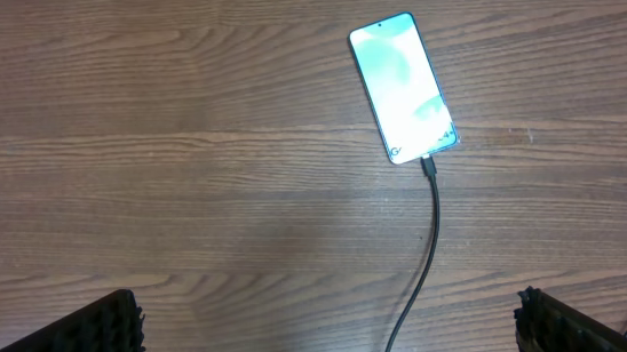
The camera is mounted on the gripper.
lens-to-surface at (417,327) distance - 39.3 cm.
straight-line distance the surface at (453,104) to the surface at (417,327) - 24.4 cm.
estimated depth of the surface at (316,173) - 41.3 cm.
the surface at (542,204) range from camera - 39.0 cm.
the surface at (453,104) camera range - 40.5 cm.
